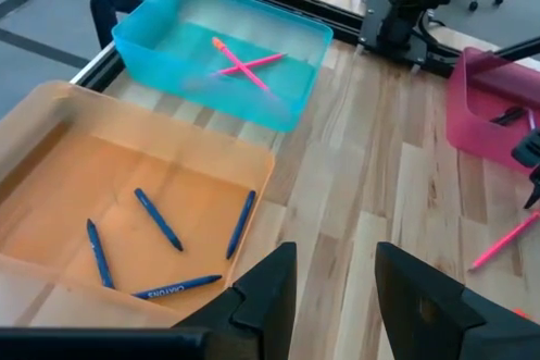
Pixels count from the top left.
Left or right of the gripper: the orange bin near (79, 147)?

left

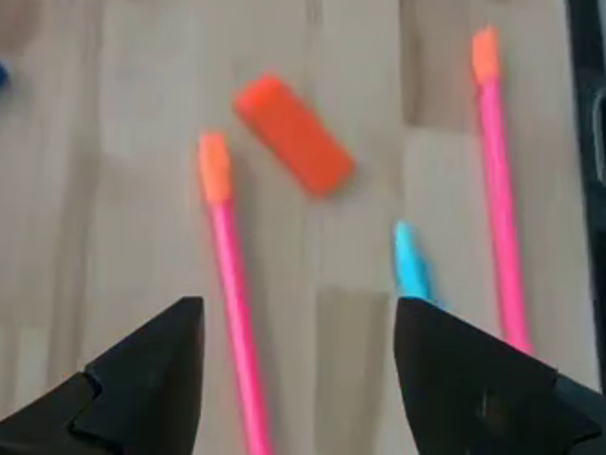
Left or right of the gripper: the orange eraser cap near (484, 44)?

right

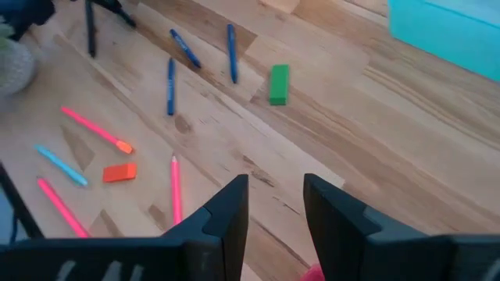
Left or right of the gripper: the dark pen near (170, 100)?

left

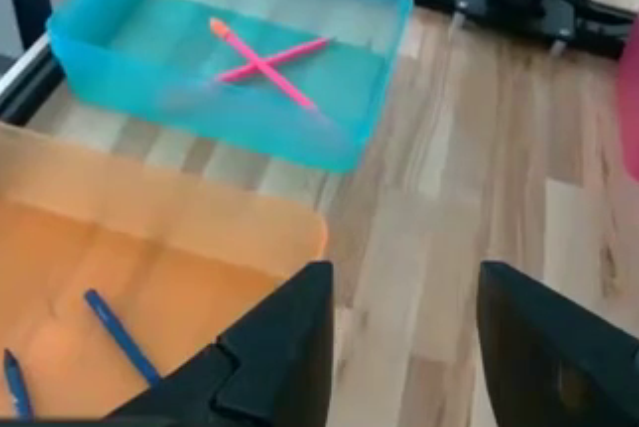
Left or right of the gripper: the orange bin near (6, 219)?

left

